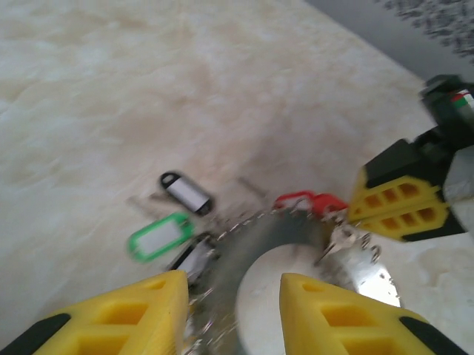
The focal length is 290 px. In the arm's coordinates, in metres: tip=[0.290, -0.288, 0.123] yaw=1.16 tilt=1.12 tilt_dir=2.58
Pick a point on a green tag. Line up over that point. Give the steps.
Green tag: pixel (167, 233)
Where the gripper would land: (178, 337)
Error right in the image ≈ -0.016 m
Error up in the image ≈ 0.065 m
Image right, in the arm's axes = (cos(yaw), sin(yaw)) = (cos(1.16), sin(1.16)) = (0.399, 0.917)
Image up, in the arm's axes = (-sin(yaw), cos(yaw)) = (-0.917, 0.399)
Move = error right × image right + error up × image up = -0.016 × (0.399, 0.917) + 0.065 × (-0.917, 0.399) = (-0.066, 0.011) m
Goal = tip + move = (0.290, -0.288) + (-0.066, 0.011) = (0.224, -0.277) m
Length of the move = √((-0.066)² + 0.011²) = 0.067 m
Lined up before the move (within 0.02 m)? 0.067 ≥ 0.02, so no
